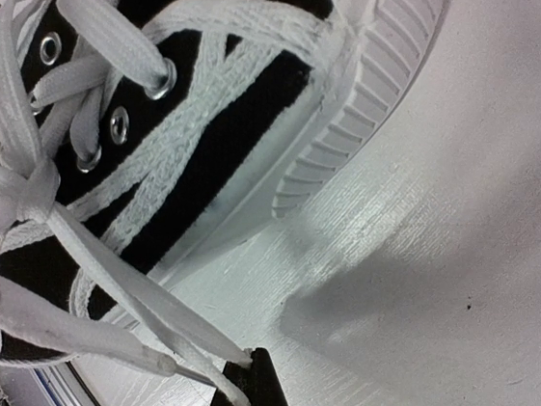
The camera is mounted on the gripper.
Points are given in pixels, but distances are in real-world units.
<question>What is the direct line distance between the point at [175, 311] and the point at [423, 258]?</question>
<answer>Around 6.5 cm, point to point.</answer>
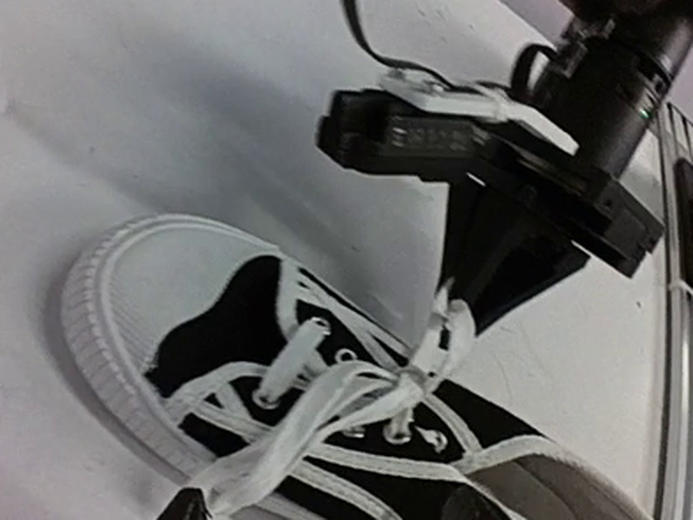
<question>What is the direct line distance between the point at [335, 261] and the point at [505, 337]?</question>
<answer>Around 10.8 cm, point to point.</answer>
